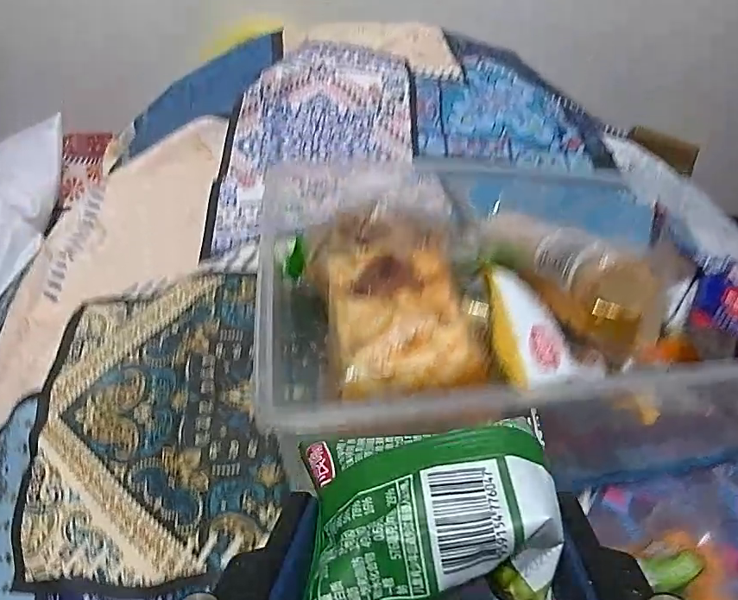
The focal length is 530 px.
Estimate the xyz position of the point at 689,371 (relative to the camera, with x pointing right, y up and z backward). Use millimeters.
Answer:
(114, -23, -164)

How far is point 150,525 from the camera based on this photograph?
18.8 cm

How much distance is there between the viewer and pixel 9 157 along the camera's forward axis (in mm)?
707

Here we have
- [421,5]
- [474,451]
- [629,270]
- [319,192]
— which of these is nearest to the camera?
[474,451]

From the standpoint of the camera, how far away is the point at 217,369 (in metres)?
0.248

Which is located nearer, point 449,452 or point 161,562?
point 449,452

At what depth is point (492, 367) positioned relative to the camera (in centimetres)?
17.0

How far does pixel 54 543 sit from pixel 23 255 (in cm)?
62.0

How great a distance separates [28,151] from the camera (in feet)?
2.344

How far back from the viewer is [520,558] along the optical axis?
0.303 feet

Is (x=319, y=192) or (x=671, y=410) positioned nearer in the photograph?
(x=671, y=410)

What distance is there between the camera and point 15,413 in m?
0.229

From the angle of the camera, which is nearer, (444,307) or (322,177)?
(444,307)

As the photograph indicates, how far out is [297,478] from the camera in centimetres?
17.6

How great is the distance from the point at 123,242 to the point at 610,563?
14.02 inches

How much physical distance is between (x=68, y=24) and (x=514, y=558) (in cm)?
157.3

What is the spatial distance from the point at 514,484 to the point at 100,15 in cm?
151.9

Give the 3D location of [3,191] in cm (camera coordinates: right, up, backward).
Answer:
(-57.0, 18.7, -67.0)

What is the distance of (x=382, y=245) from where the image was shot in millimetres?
212

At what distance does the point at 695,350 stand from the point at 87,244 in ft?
1.247

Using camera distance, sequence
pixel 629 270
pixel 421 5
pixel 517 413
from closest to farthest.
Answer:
1. pixel 517 413
2. pixel 629 270
3. pixel 421 5

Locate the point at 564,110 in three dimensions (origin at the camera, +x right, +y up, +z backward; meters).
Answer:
(0.228, 0.237, -0.587)

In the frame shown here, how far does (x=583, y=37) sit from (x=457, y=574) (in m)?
1.553
